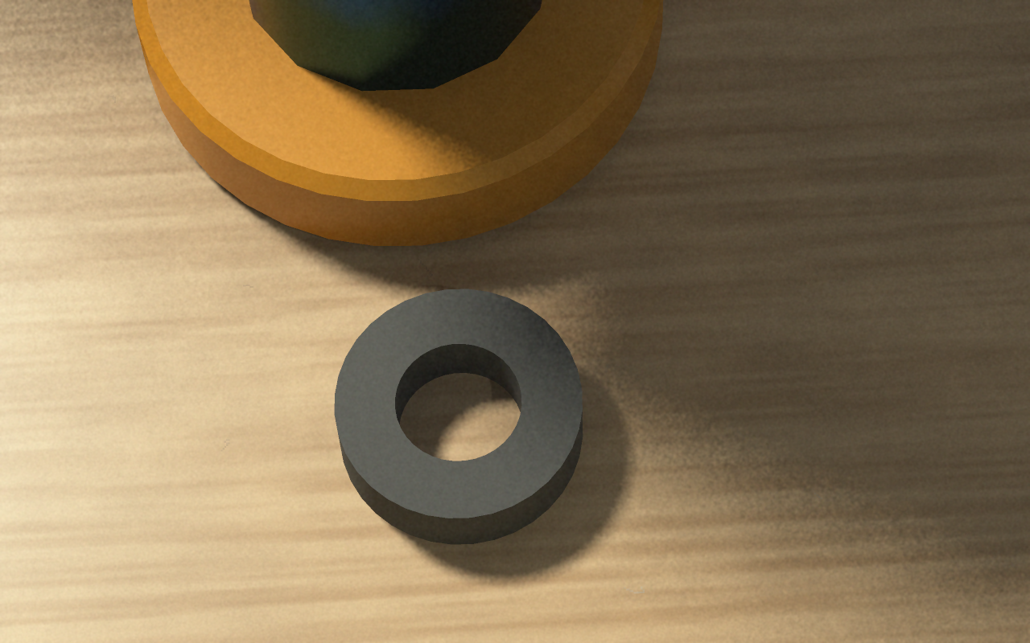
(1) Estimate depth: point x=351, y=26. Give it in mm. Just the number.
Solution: 830
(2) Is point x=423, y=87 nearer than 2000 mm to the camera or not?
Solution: Yep
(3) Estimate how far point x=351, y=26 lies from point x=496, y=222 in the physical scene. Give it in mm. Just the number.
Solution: 75
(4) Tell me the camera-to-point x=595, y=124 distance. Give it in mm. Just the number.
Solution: 863
